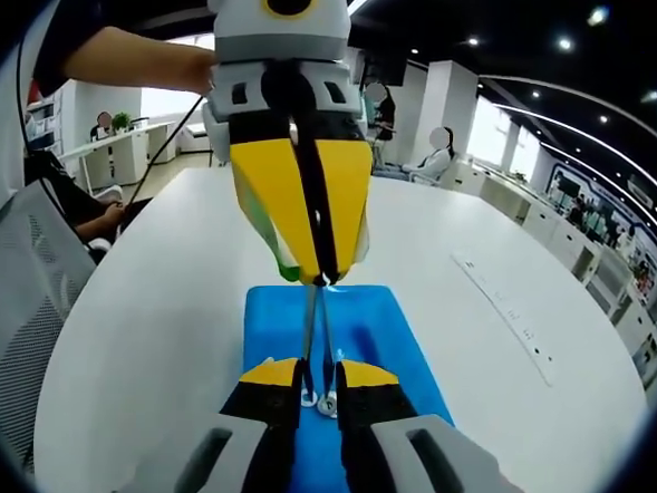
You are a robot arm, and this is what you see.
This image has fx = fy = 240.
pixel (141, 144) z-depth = 2229 mm
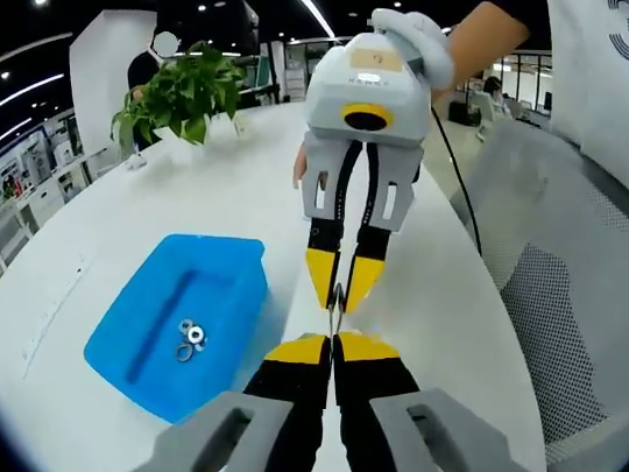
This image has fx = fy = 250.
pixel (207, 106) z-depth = 518 mm
